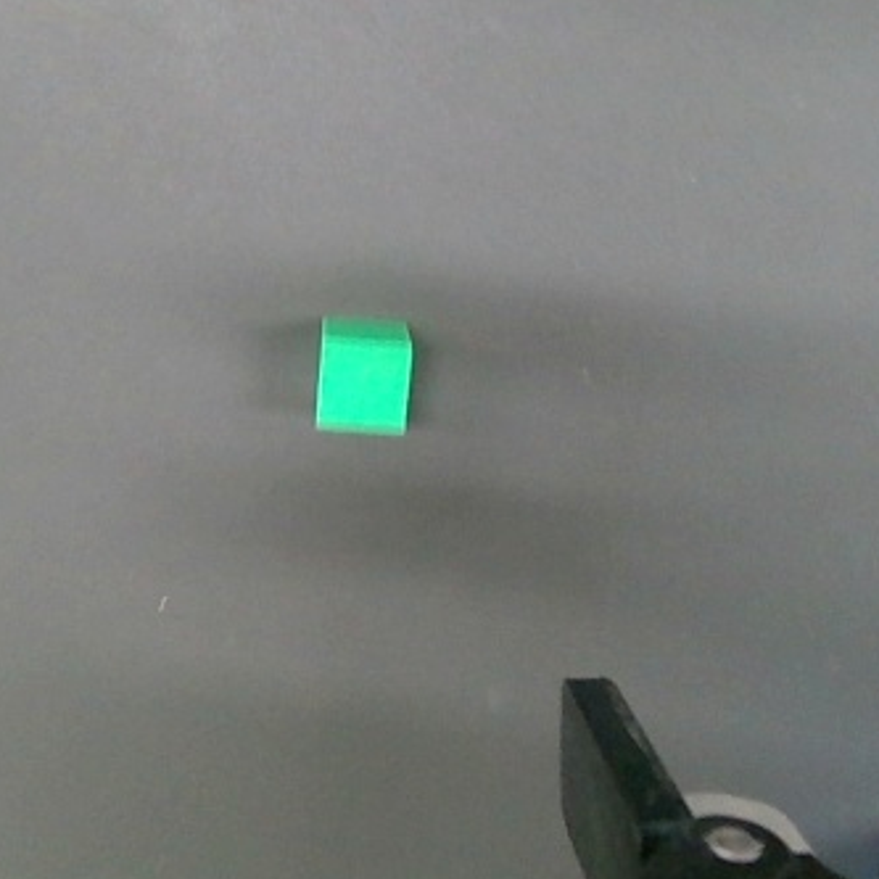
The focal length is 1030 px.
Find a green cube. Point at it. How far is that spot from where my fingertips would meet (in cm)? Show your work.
Where the fingertips would meet: pixel (266, 749), depth ≈ 16.4 cm
Green cube: pixel (365, 352), depth ≈ 39.6 cm
Ahead = object depth - fingertip depth = 39.6 - 16.4 = 23.2 cm
Right of the fingertips ≈ 2.4 cm
Down from the fingertips ≈ -6.6 cm
Distance = sqrt(ahead^2 + right^2 + down^2) = sqrt(23.2^2 + 2.4^2 + (-6.6)^2) = 24.2 cm
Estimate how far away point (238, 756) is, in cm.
47.4
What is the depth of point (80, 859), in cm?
48.9
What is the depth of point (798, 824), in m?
0.485
